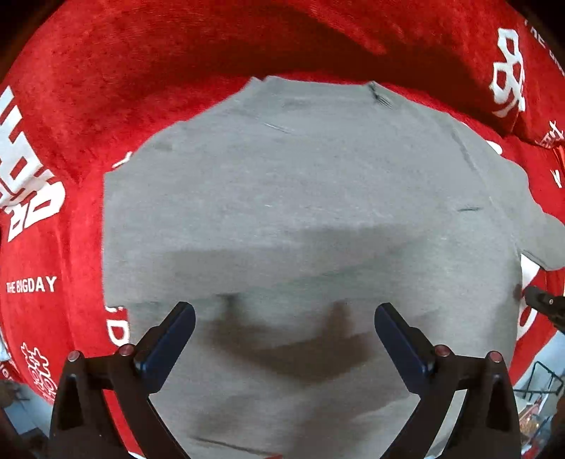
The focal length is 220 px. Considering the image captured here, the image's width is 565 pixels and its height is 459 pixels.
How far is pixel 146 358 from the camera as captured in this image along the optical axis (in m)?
0.063

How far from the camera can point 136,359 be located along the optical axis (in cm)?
6.0

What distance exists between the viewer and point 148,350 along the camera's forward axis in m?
0.068
